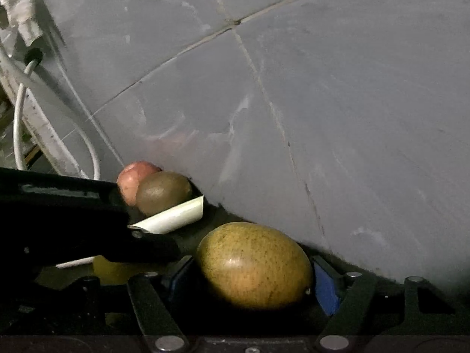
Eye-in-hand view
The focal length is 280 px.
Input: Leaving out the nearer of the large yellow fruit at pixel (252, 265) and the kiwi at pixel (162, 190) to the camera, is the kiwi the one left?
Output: Yes
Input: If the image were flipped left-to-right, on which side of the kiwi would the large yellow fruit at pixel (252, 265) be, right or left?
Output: Left
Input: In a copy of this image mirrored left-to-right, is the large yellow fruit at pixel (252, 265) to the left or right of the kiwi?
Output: Left
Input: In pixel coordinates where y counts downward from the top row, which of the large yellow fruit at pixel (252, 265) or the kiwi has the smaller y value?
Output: The kiwi
